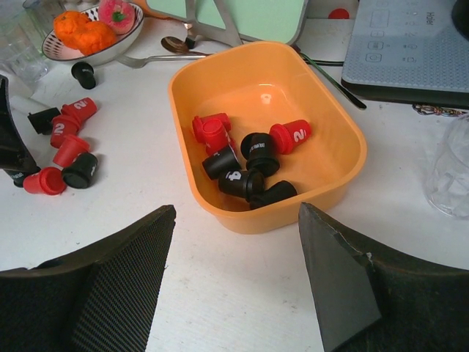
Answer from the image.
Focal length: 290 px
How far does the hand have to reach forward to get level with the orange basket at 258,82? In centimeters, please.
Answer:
28.5
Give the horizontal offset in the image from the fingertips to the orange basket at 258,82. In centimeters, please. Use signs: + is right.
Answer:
3.6
